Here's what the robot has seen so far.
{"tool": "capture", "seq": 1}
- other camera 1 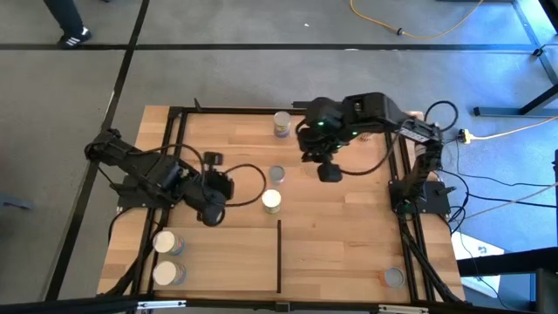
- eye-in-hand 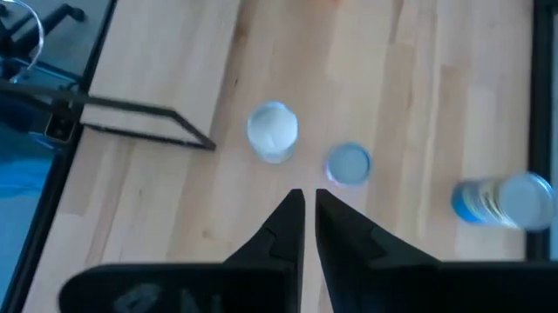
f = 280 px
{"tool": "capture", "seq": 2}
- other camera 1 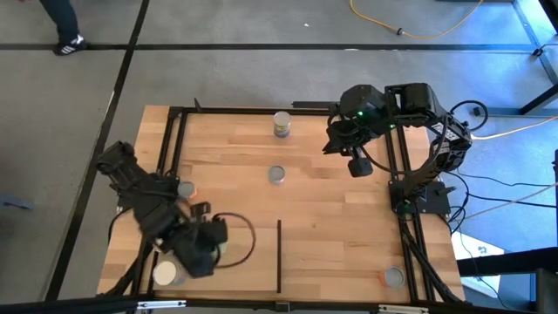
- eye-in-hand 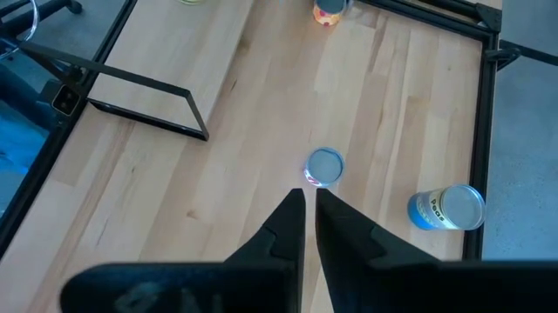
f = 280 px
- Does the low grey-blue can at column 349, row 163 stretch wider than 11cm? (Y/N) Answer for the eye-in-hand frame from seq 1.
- N.
